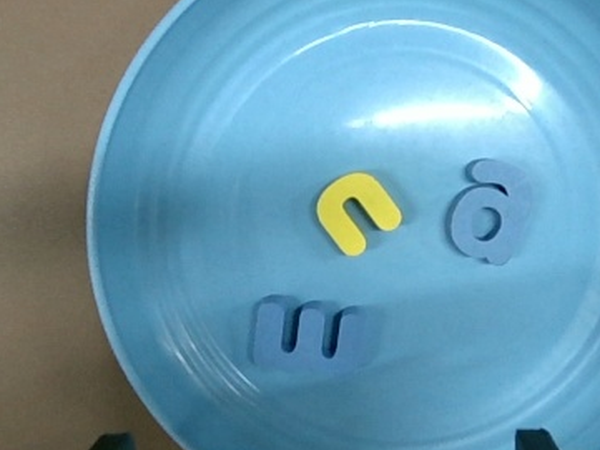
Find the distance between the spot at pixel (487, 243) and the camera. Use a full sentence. The depth of the spot at pixel (487, 243) is 0.208 m.
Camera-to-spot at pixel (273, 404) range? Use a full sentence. Measured from the camera, the spot at pixel (273, 404) is 0.224 m away.
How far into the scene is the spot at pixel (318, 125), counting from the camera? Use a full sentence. The distance from the camera to the spot at pixel (318, 125) is 0.213 m.
